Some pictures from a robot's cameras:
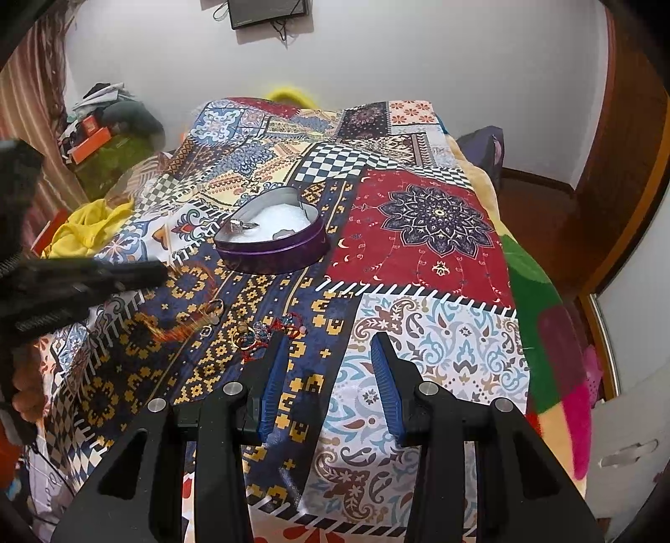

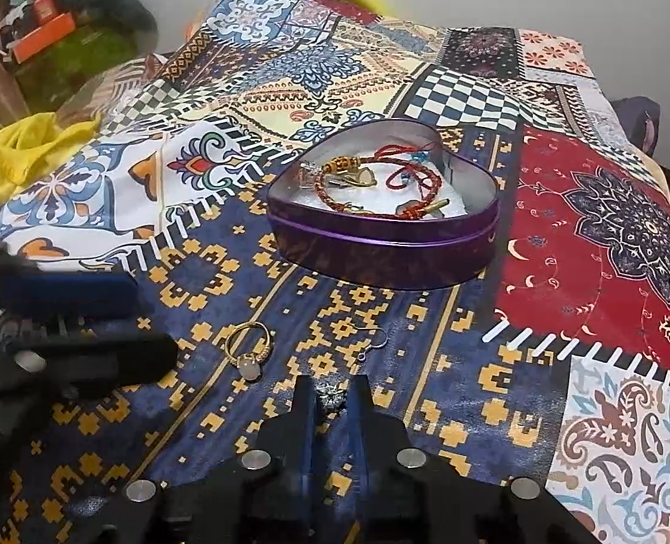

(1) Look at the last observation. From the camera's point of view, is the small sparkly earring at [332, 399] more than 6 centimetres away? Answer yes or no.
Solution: Yes.
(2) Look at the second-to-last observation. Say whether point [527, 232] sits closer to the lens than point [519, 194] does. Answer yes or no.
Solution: Yes.
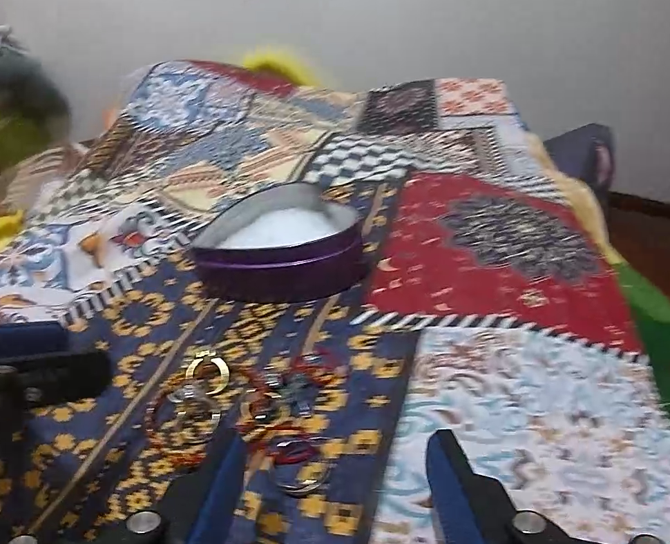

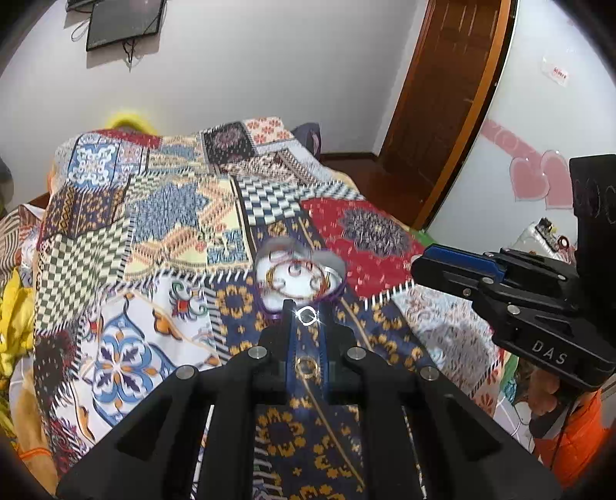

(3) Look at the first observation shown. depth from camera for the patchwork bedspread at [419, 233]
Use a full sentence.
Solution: Seen from the camera, the patchwork bedspread at [419, 233] lies at a depth of 22.1 centimetres.
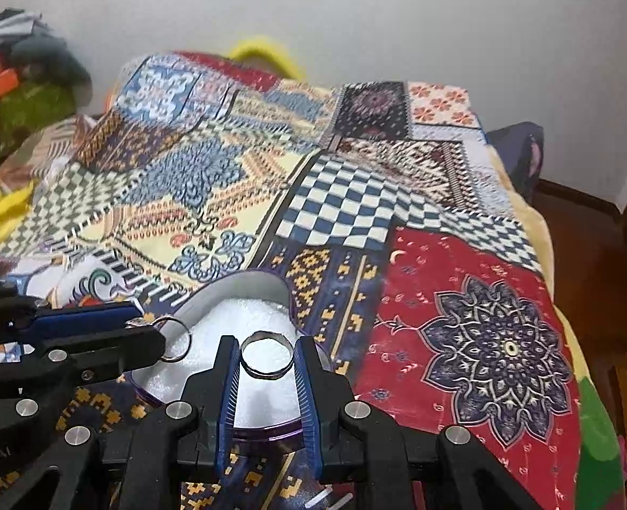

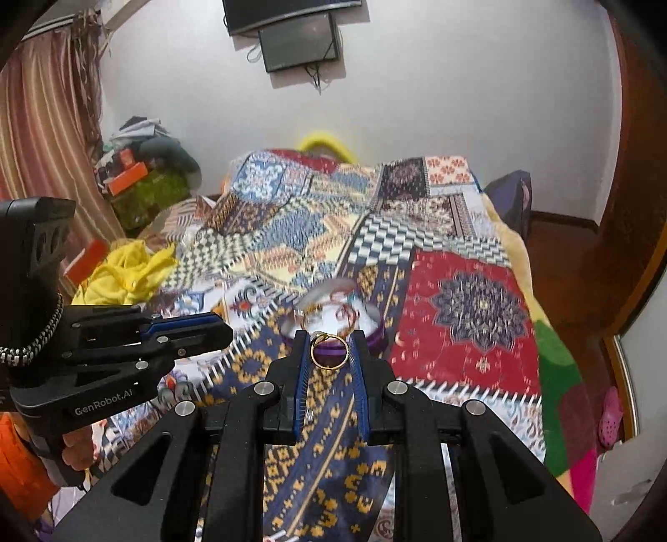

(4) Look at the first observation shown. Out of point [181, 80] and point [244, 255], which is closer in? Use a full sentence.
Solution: Weighing point [181, 80] against point [244, 255] for camera distance, the nearer is point [244, 255].
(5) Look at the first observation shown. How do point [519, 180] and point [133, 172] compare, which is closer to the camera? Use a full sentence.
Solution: For point [519, 180] versus point [133, 172], closer to the camera is point [133, 172].
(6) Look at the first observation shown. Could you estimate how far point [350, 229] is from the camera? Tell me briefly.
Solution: The camera is separated from point [350, 229] by 24.5 centimetres.
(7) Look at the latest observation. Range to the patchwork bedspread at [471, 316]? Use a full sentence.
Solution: The camera depth at the patchwork bedspread at [471, 316] is 23.6 centimetres.
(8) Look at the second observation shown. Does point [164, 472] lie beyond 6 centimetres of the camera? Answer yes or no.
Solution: Yes.
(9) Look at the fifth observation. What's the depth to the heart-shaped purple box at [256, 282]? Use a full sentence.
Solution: The distance between the lens and the heart-shaped purple box at [256, 282] is 19.3 centimetres.
